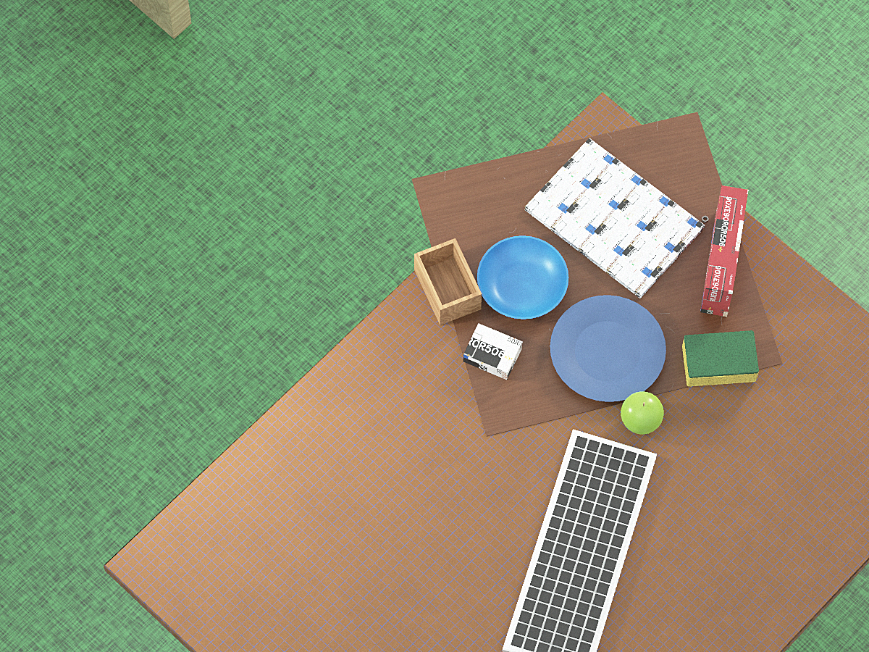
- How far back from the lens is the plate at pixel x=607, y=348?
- 4.44 m.
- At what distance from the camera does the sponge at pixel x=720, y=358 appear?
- 4.40 m.
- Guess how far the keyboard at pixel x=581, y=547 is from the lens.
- 4.31 m.
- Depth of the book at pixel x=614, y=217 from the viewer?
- 4.52 m.
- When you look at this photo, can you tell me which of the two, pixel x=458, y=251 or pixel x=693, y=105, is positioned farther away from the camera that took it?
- Pixel x=693, y=105.
